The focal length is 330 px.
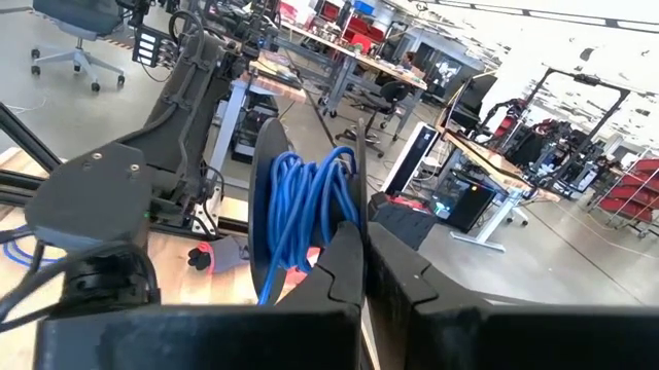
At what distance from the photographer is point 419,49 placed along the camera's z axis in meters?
5.030

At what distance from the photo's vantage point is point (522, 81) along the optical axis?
11.259 feet

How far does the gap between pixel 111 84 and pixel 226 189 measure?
170.6cm

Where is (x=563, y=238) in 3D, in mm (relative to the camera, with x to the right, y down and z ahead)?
(3074, 750, 4274)

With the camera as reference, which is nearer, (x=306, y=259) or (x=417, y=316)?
(x=417, y=316)

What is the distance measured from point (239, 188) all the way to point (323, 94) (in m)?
2.975

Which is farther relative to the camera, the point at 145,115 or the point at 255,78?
the point at 145,115

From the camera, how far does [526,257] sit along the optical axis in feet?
11.004

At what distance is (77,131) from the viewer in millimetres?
2206

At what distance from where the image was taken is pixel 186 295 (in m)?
0.575

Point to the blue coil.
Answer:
[328, 231]

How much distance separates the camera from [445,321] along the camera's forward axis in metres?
0.047

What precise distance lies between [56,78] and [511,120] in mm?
4225

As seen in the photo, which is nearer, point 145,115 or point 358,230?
point 358,230

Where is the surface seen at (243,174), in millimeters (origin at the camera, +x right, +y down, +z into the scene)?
(-662, -59, 2571)

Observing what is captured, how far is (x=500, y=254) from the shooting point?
125.91 inches

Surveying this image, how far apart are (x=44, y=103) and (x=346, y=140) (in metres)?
2.938

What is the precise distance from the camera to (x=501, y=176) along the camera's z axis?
278.2cm
